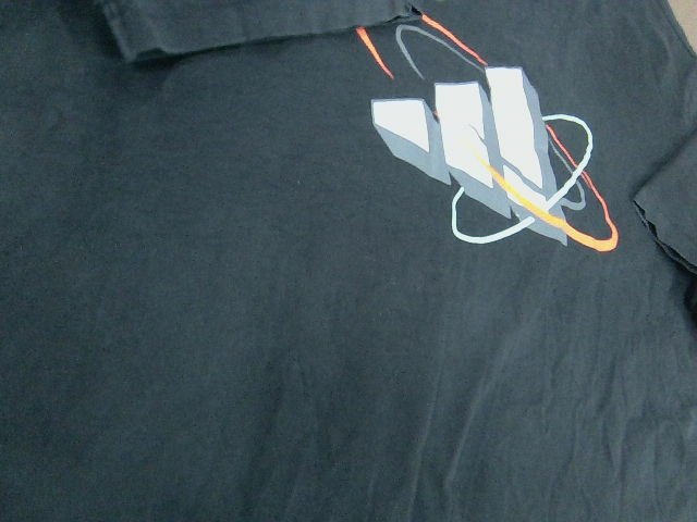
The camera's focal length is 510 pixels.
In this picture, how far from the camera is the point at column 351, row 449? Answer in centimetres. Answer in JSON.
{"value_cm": 24.1}
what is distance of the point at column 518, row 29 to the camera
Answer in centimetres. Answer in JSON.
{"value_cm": 36.5}
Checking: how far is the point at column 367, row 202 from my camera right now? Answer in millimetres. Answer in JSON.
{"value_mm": 277}
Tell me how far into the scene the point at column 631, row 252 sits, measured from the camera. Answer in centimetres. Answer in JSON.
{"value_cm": 36.8}
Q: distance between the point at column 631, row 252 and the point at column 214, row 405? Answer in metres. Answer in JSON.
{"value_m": 0.309}
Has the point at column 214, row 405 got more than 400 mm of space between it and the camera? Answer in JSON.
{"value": false}
